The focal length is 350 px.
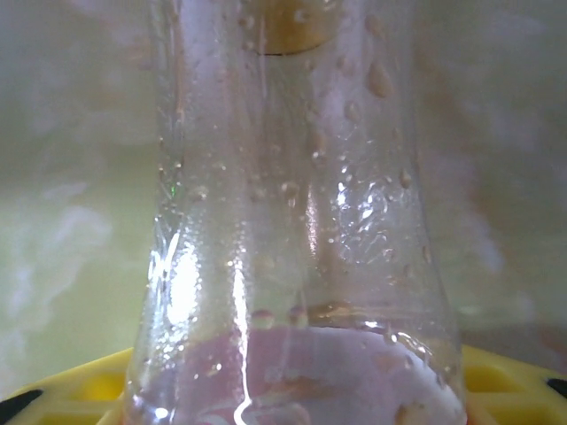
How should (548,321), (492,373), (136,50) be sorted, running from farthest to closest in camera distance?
(136,50)
(548,321)
(492,373)

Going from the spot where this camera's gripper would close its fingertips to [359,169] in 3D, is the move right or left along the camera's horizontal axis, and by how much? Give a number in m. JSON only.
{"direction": "right", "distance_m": 0.019}

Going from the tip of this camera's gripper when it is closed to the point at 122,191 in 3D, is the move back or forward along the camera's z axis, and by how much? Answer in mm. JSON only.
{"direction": "forward", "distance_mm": 18}

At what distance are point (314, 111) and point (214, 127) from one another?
1.16 inches

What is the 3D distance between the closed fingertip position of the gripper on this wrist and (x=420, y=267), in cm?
4.2

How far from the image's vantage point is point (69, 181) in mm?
113

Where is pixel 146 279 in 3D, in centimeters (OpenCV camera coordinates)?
(-4.4, 2.1, 10.7)

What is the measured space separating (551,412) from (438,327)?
0.130ft

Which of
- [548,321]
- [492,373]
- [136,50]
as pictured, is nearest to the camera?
[492,373]

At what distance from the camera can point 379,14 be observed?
10.4 cm

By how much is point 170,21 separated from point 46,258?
3.46 inches

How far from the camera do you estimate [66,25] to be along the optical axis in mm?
118

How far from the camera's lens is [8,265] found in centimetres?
11.4

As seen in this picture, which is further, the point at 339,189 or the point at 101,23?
the point at 101,23

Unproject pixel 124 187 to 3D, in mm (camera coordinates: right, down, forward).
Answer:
(-52, -8, 111)

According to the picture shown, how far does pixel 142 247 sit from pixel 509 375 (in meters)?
0.100

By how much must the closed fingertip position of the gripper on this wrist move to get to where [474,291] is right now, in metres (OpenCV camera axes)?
(0.051, -0.014, 0.003)

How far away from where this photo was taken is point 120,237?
11.0 cm

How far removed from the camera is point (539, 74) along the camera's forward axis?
9.8cm

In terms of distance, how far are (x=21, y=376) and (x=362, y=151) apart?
0.129 meters

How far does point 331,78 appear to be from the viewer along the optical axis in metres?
0.099

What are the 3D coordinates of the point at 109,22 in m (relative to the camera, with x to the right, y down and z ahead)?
(-0.060, -0.064, 0.115)

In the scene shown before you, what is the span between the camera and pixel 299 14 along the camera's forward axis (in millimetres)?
100

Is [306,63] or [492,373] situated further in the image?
[306,63]

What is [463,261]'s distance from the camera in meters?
0.097

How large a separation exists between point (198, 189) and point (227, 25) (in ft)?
0.165
